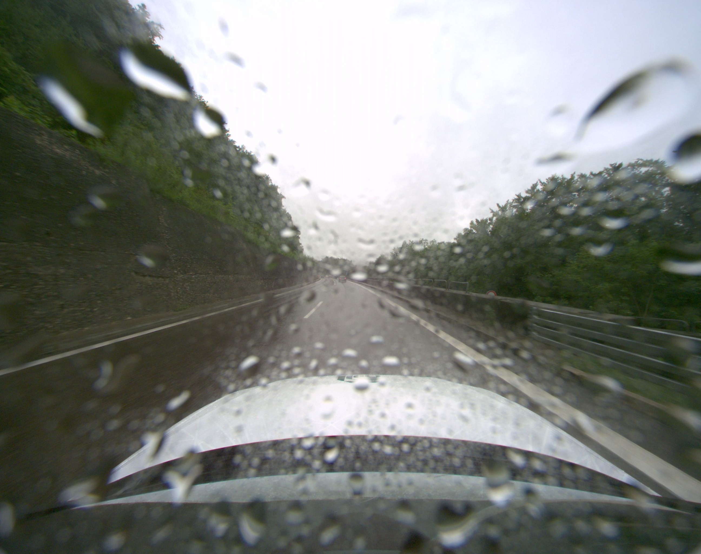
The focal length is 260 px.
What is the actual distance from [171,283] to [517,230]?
26090 mm

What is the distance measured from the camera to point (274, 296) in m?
19.4

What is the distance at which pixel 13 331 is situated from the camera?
18.4 ft

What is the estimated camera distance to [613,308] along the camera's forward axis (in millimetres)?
16508

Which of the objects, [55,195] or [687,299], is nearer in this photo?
[55,195]

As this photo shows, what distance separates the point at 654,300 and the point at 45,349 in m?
26.4

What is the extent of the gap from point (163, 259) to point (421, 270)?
38.8 metres

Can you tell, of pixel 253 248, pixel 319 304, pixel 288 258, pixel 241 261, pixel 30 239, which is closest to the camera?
pixel 30 239

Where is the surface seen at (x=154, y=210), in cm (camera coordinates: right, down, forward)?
(-864, -275, 1129)

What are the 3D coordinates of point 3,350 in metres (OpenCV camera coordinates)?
(-7.13, 1.50, 5.31)

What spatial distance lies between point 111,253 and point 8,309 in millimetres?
3242

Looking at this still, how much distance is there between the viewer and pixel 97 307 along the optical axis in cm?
753

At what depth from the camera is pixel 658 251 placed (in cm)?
1482

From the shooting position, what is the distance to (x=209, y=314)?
35.2 feet

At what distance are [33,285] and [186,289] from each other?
18.6 ft

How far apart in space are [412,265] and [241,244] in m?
43.5

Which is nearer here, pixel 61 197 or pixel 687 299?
pixel 61 197

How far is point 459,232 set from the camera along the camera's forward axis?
33908 mm

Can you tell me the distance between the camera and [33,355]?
5.25 meters

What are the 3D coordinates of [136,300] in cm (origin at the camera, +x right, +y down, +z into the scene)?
(-742, 84, 890)

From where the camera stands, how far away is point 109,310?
7.80 m

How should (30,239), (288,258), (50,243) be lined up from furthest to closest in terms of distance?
(288,258) > (50,243) > (30,239)
